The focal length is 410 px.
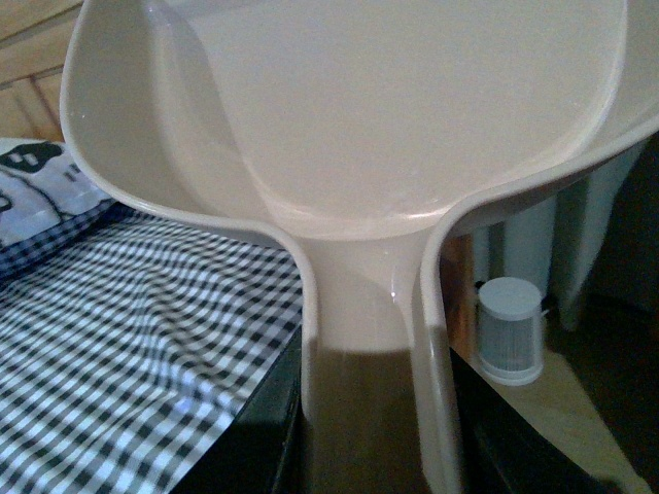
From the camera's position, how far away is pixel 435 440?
0.07m

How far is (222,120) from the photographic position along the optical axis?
19.9 centimetres

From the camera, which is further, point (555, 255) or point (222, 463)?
point (555, 255)

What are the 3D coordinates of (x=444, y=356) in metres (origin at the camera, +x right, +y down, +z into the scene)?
(0.021, 0.019, 0.075)

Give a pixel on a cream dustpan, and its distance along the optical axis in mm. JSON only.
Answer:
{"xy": [390, 133], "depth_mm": 172}

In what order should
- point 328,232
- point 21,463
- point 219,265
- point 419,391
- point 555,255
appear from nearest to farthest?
point 419,391 < point 328,232 < point 21,463 < point 219,265 < point 555,255

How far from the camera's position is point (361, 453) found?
80 mm

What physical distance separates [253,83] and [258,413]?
0.554ft

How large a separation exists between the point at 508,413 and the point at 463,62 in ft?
0.48

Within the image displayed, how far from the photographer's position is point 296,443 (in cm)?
7.1

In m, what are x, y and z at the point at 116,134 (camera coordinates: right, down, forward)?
(-0.091, -0.051, 0.175)

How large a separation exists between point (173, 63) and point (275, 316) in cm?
25.2

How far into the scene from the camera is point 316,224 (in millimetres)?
169

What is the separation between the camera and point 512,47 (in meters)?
0.16

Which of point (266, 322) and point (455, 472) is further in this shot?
point (266, 322)

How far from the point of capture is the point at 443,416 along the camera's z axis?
0.07m

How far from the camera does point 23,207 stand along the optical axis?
605 mm

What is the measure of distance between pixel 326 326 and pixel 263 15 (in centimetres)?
17.5
